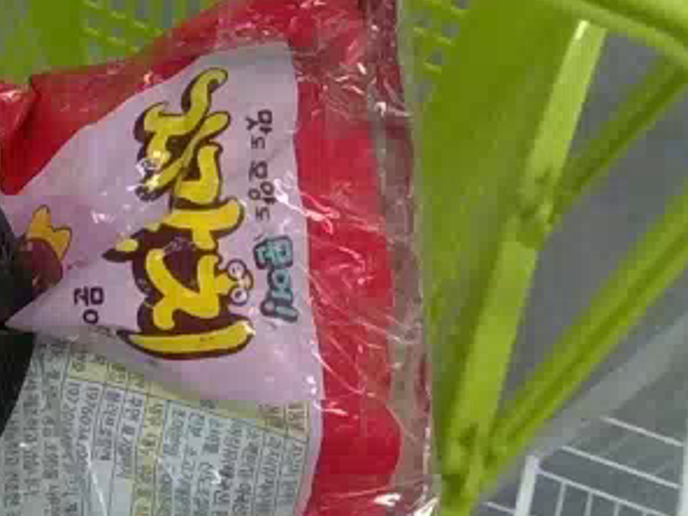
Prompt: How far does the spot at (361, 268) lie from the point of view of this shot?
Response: I'd say 183 mm.

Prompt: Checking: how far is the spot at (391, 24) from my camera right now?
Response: Close to 195 mm.

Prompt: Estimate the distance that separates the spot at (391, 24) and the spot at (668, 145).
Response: Straight line: 1371 mm.

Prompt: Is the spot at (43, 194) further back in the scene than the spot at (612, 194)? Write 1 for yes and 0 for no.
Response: 0

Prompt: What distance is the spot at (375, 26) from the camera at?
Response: Somewhere near 197 mm.

